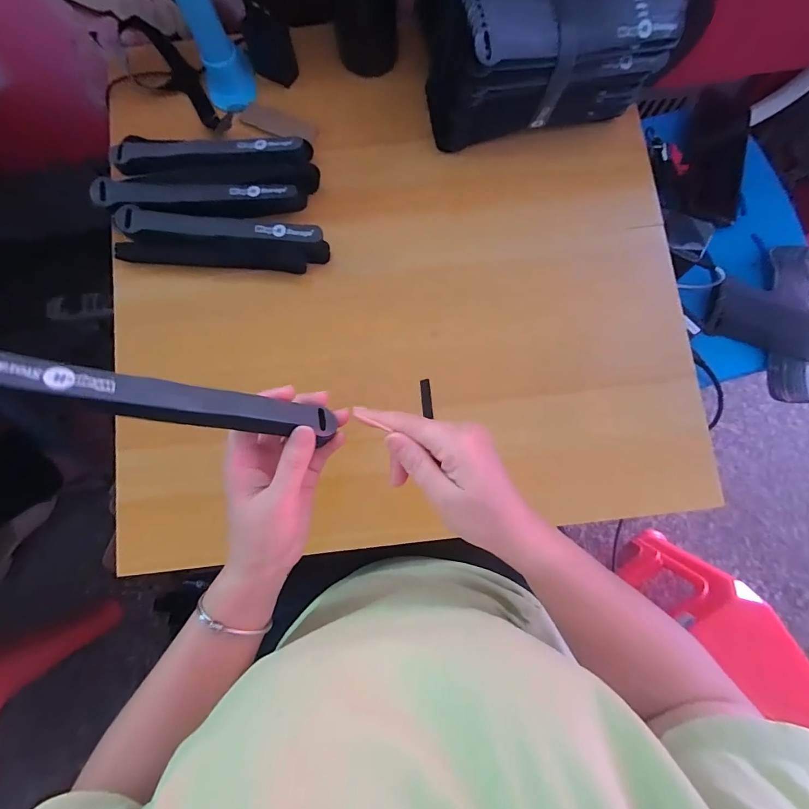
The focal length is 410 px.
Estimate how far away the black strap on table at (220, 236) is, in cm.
42.4
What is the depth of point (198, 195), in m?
0.412
